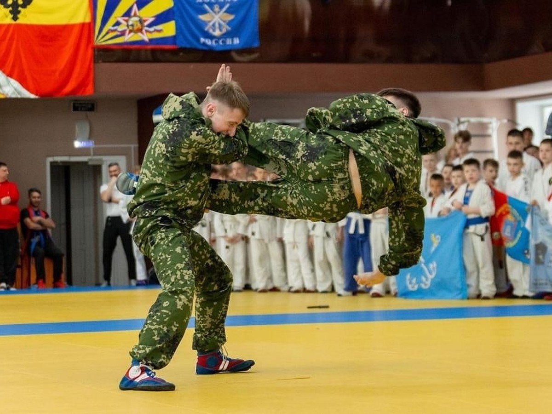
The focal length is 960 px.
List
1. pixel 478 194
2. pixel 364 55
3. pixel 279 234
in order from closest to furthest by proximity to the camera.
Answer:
pixel 478 194
pixel 279 234
pixel 364 55

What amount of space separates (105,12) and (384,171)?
11.3 metres

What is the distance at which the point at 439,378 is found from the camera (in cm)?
488

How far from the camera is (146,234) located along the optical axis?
4.80 meters

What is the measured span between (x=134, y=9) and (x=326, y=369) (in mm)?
10969

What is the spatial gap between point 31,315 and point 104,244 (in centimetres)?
619

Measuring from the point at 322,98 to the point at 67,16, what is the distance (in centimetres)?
499

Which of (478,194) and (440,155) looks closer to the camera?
(478,194)

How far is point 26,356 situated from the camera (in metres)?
6.25

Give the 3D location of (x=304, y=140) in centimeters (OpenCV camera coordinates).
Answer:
(14, -33, 474)

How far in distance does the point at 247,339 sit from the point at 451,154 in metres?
6.51

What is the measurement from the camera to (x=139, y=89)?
15.5 metres

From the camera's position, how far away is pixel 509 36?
16.2 meters

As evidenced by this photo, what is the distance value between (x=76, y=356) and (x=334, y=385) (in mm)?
2141

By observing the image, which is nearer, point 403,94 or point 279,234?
point 403,94

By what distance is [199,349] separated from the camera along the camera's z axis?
5.28m

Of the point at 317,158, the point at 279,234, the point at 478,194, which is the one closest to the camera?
the point at 317,158

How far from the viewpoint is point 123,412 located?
13.0 feet

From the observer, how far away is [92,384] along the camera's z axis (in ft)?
15.8

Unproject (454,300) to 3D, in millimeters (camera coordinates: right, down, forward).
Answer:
(2000, 1050, 10789)

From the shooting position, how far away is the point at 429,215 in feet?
38.3

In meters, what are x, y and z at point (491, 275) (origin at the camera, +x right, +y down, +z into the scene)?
(2.45, 0.78, 10.94)

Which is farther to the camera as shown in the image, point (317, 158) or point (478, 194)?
point (478, 194)
